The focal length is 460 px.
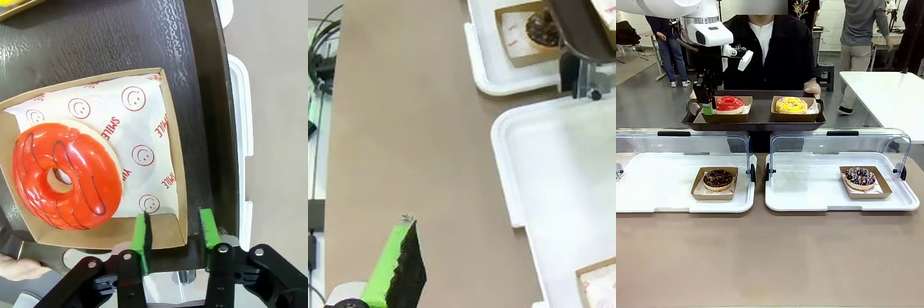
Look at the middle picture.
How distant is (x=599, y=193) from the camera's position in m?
0.571

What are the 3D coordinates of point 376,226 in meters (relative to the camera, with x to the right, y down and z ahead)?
(-0.115, 0.098, 0.614)

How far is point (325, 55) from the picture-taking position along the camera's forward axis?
1043 mm

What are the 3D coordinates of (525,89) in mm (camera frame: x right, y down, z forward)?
(92, -94, 673)

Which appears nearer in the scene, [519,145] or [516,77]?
[519,145]

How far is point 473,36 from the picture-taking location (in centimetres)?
75.8

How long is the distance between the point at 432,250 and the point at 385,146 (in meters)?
0.187

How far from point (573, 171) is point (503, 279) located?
0.550ft

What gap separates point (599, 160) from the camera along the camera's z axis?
597 millimetres

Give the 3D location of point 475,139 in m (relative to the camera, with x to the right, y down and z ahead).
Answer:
(0.019, -0.021, 0.666)

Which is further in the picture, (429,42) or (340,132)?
(429,42)

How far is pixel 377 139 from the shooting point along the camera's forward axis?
2.298 feet

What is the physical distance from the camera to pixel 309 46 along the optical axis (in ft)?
3.419

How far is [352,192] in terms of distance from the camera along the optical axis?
0.655m

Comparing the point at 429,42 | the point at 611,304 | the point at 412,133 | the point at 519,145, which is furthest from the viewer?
the point at 429,42

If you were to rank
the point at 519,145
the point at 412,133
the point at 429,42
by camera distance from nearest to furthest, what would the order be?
the point at 519,145 → the point at 412,133 → the point at 429,42

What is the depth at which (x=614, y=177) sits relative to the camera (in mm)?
579

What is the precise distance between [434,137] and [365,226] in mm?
164

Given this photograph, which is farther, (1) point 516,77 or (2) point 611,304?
(1) point 516,77

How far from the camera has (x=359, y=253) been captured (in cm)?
59.5

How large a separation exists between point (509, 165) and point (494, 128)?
0.058 m

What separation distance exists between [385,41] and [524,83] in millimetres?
297

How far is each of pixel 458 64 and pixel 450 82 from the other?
4.3cm
